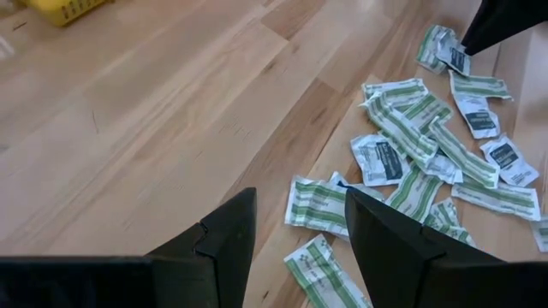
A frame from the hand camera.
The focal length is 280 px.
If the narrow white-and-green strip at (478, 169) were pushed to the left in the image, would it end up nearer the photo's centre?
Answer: yes
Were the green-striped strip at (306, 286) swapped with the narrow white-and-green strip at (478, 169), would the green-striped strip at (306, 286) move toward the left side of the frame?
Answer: no
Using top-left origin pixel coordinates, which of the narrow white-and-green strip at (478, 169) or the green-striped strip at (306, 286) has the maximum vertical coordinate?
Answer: the green-striped strip
